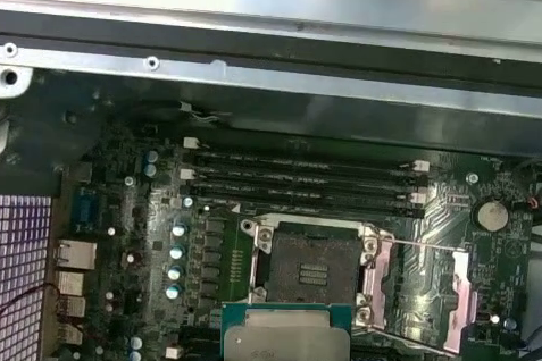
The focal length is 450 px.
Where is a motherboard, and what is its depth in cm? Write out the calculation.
Location: (206, 217)
Edge pixels: (91, 269), (525, 279)
Apparent size = sqrt((525 - 91)^2 + (279 - 269)^2) = 434 px
Physical size ≈ 29.0 cm
Distance = focal length * physical size / apparent size = 450 * 29.0 / 434 = 30.1 cm
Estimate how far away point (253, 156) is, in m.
0.304
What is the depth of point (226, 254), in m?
0.305
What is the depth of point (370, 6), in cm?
15.3
